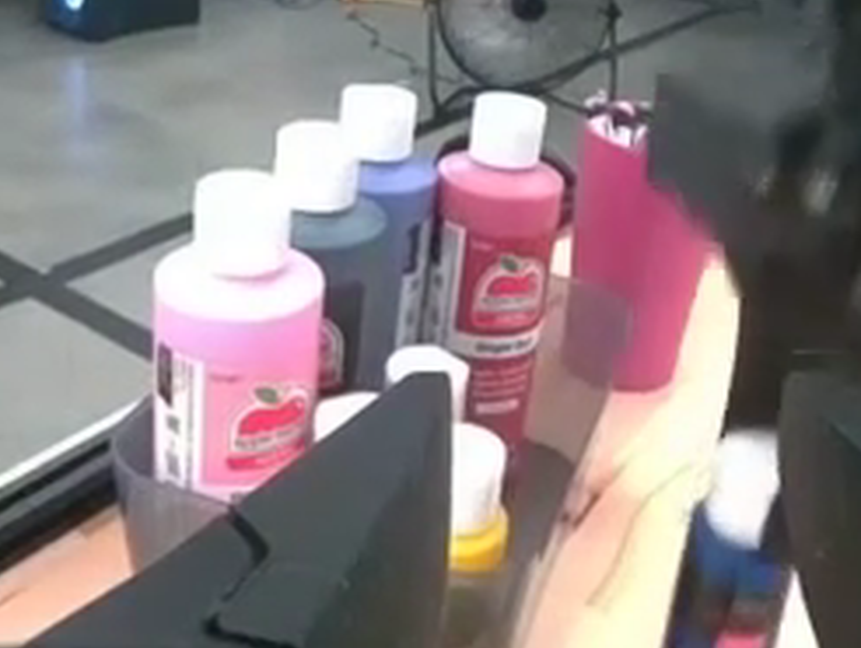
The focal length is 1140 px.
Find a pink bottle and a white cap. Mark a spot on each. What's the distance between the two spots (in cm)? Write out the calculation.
Pink bottle: pixel (236, 281), depth: about 32.5 cm
White cap: pixel (236, 194), depth: about 32.8 cm
Gap across the image: about 2.5 cm
Depth gap = 32.8 - 32.5 = 0.3 cm
Total distance = sqrt(gap across the image^2 + depth gap^2) = sqrt(2.5^2 + 0.3^2) = 2.5 cm
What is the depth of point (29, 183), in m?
2.583
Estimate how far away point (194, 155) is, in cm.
285.8
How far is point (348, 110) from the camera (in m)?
0.417
